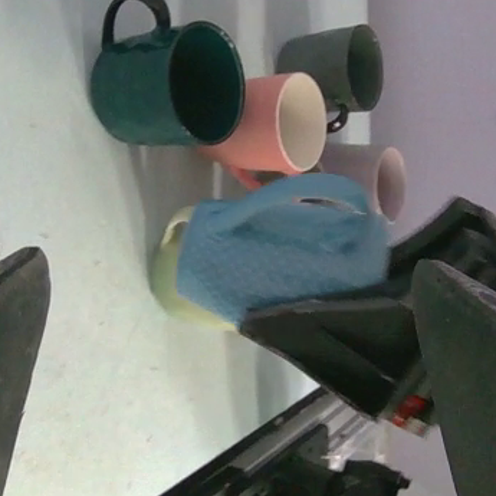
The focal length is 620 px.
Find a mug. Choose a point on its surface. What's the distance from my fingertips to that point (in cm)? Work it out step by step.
Where the fingertips would meet: at (231, 273), depth ≈ 14.9 cm
Mug: at (168, 89), depth ≈ 41.0 cm
Ahead = object depth − fingertip depth = 41.0 − 14.9 = 26.1 cm
Right of the fingertips ≈ -4.4 cm
Down from the fingertips ≈ -9.0 cm
Total distance = √(ahead² + right² + down²) = √(26.1² + (-4.4)² + (-9.0)²) = 28.0 cm
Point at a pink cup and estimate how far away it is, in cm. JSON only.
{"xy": [278, 138], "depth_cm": 48.7}
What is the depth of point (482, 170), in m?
0.83
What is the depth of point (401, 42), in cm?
88.5
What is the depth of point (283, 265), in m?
0.30
